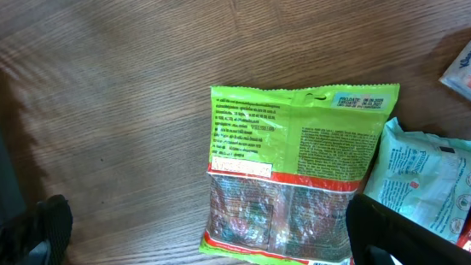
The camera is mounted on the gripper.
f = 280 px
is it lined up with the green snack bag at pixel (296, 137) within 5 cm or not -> no
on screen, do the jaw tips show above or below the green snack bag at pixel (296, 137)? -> In the shot, the jaw tips are below the green snack bag at pixel (296, 137).
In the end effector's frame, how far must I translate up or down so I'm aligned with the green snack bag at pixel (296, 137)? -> It's 1.7 in down in the gripper's frame.
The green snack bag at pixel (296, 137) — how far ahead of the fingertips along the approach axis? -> It's 4.7 in.
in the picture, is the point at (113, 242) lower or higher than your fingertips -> In the picture, the point at (113, 242) appears lower than the fingertips.
